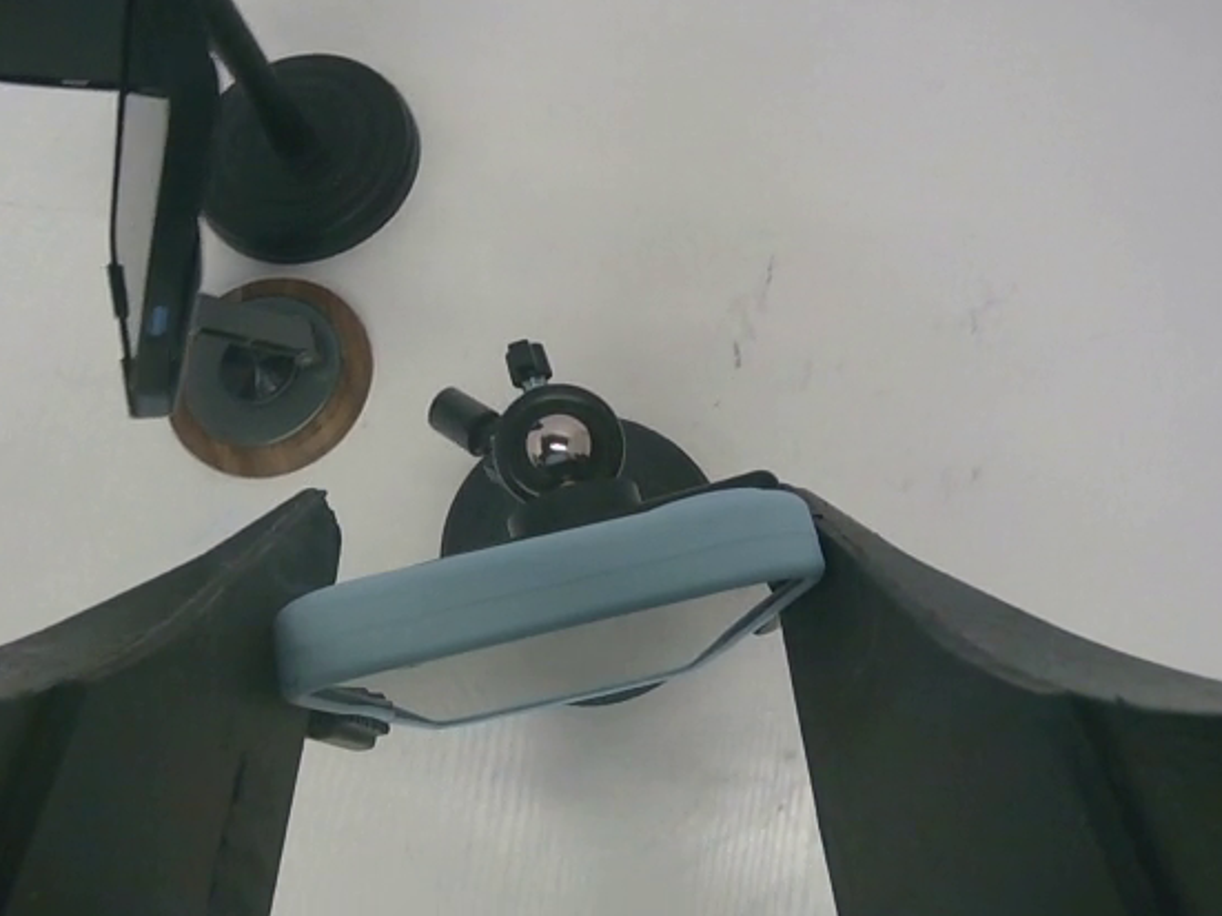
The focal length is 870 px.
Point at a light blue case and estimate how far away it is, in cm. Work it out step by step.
Position in the image: (464, 628)
Edges: (282, 686), (818, 554)
Apparent span = sqrt((818 - 282)^2 + (686 - 554)^2) = 552 px
Physical span: about 7.1 cm
Distance from the camera = focal length * physical span / apparent span = 870 * 7.1 / 552 = 11.2 cm
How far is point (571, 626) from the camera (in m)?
0.11
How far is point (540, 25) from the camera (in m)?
0.44
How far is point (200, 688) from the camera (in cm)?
9.1
